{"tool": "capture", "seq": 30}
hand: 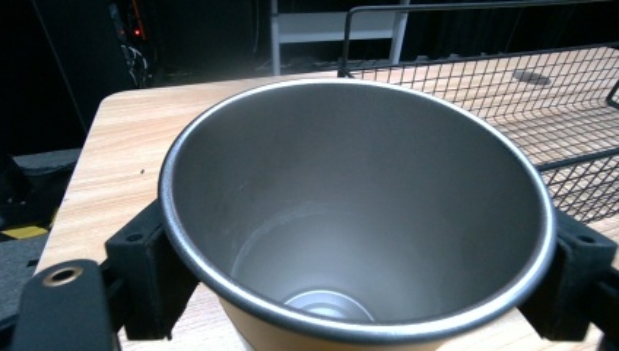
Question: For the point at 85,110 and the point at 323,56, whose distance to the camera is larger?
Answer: the point at 323,56

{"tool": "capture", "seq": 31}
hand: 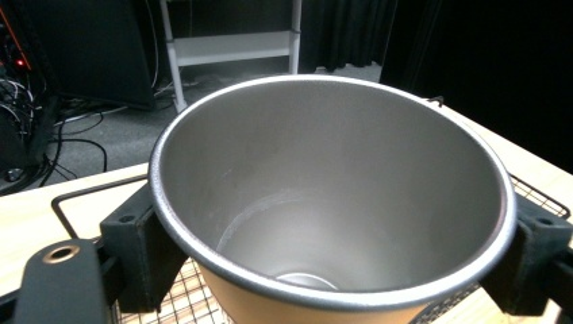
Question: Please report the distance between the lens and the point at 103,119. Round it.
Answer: 1.5 m

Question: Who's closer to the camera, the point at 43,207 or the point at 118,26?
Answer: the point at 43,207

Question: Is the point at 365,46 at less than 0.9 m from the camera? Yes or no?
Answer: no

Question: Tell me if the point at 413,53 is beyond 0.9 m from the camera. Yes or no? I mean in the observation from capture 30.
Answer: yes

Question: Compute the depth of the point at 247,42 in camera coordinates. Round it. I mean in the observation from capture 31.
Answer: 1.6 m

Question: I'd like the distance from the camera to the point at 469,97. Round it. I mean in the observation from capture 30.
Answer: 0.4 m

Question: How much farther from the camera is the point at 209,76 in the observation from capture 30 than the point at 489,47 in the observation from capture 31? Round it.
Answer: 0.6 m

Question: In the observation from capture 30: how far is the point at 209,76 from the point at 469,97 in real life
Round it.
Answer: 1.5 m

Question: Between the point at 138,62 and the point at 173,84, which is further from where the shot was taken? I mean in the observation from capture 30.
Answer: the point at 173,84

